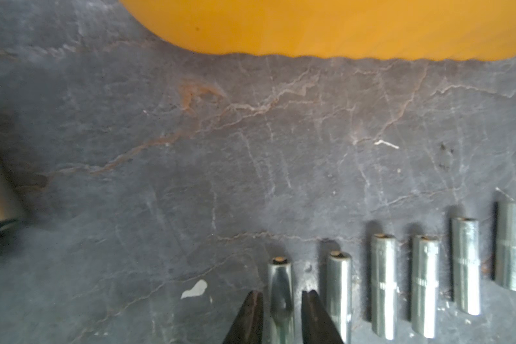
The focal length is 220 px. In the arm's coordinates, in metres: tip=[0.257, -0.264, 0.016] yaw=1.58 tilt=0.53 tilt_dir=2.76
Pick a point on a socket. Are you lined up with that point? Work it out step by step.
Socket: at (281, 293)
Going straight down, the gripper lands at: (280, 296)
Error right in the image ≈ 0.000 m
Error up in the image ≈ 0.001 m
Image right, in the arm's axes = (cos(yaw), sin(yaw)) = (cos(1.58), sin(1.58)) = (-0.009, 1.000)
Image up, in the arm's axes = (-sin(yaw), cos(yaw)) = (-1.000, -0.009)
Move = error right · image right + error up · image up = 0.000 · (-0.009, 1.000) + 0.001 · (-1.000, -0.009) = (-0.001, 0.000) m
Goal = tip + move = (0.257, -0.264) + (-0.001, 0.000) = (0.256, -0.264) m
Distance to move = √((-0.001)² + 0.000²) = 0.001 m
Lined up (within 0.02 m)? 0.001 < 0.02, so yes
